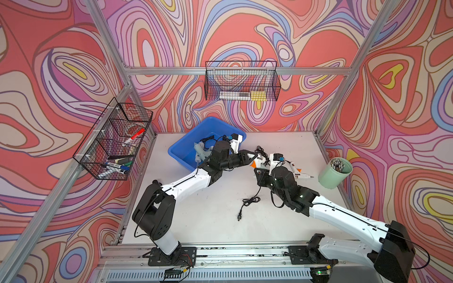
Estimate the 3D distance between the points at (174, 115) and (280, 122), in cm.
72.6
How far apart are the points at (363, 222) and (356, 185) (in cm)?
54.9
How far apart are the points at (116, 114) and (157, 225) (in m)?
0.618
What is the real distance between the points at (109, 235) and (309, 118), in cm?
133.4
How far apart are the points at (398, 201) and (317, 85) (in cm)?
68.1
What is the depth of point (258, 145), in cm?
112.7
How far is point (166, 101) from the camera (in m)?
1.078
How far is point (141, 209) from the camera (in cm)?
47.2
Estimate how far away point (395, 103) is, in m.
0.690
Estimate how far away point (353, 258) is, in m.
0.523
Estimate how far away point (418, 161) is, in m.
0.603
